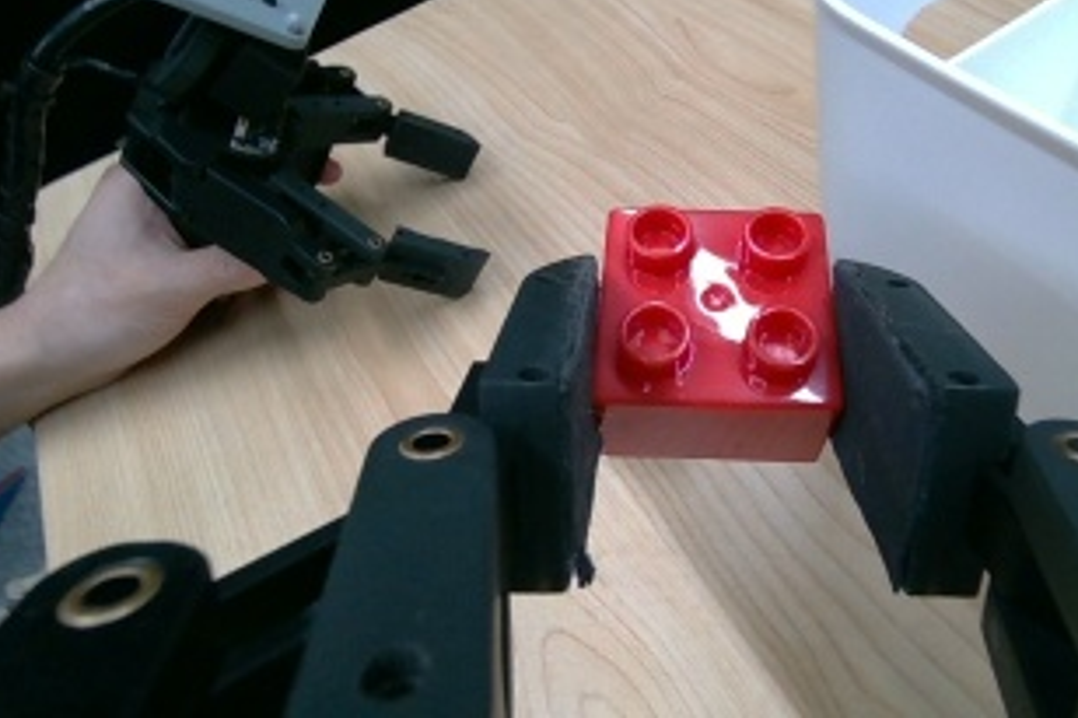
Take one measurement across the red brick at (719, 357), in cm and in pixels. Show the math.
Real size ≈ 4.0 cm
Edges: (719, 211), (719, 457)
Size in pixels = 457 − 211 = 246 px
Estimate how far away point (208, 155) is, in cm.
26.4
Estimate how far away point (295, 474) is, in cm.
28.0
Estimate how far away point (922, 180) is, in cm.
15.3
